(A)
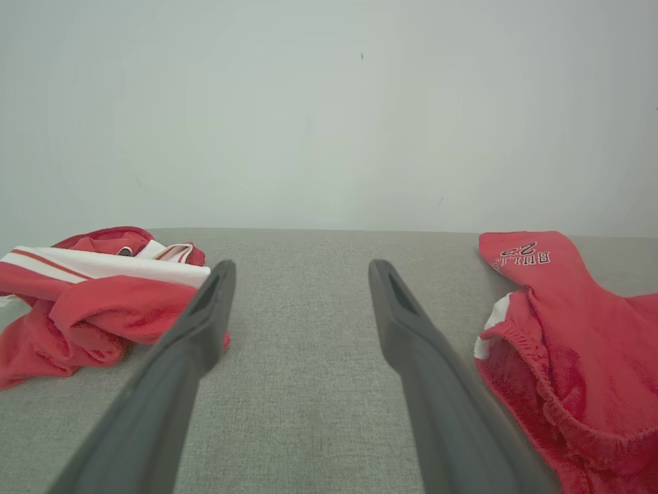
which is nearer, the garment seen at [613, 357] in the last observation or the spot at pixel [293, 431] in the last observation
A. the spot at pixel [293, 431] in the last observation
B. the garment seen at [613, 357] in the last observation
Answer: A
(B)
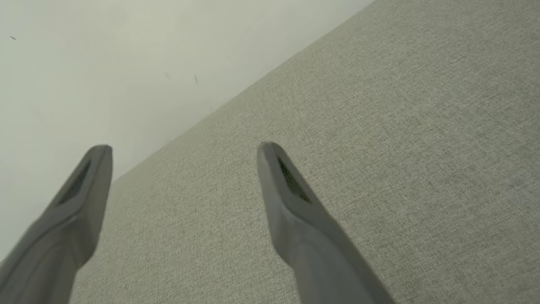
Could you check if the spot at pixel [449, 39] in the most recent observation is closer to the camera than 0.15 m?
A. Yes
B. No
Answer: B
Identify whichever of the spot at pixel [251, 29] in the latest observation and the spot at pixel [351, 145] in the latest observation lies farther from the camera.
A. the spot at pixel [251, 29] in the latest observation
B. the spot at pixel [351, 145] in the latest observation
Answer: A
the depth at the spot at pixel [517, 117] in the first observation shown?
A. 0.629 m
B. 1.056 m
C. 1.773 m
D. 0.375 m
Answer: A
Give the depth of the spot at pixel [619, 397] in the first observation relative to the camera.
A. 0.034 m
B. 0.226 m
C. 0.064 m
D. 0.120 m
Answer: B
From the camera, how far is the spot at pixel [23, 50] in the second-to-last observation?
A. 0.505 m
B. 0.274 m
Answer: A
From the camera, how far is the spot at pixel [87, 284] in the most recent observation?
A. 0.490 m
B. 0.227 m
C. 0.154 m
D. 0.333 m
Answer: D
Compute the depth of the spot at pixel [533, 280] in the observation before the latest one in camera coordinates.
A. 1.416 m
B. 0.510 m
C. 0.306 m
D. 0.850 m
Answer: C
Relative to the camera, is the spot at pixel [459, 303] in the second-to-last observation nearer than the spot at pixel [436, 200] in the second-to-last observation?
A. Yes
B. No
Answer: A
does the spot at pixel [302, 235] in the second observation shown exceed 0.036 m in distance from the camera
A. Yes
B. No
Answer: A
